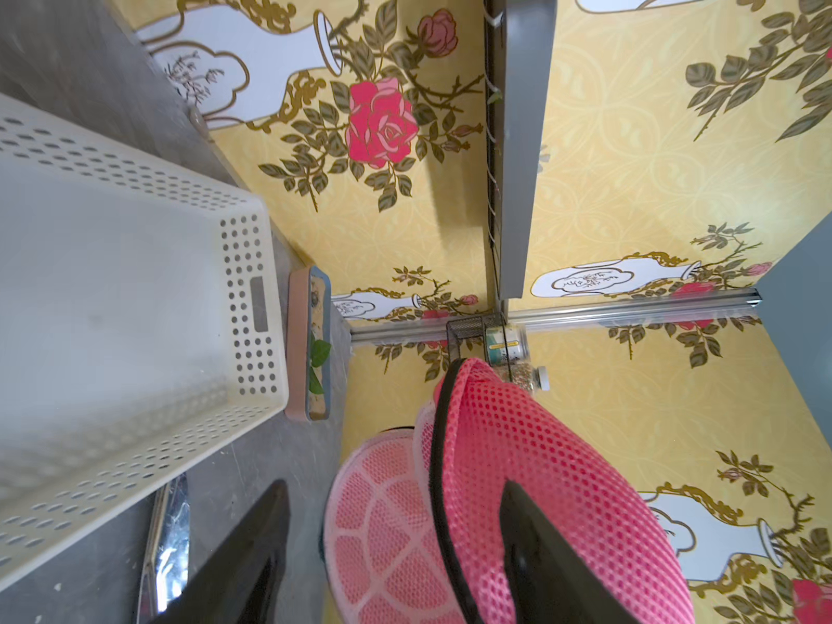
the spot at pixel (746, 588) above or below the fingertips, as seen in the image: below
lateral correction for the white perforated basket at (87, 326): left
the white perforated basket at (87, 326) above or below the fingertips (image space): above
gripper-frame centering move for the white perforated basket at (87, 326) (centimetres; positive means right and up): (-26.5, -6.7)
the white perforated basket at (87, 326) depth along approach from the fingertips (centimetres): 20.2
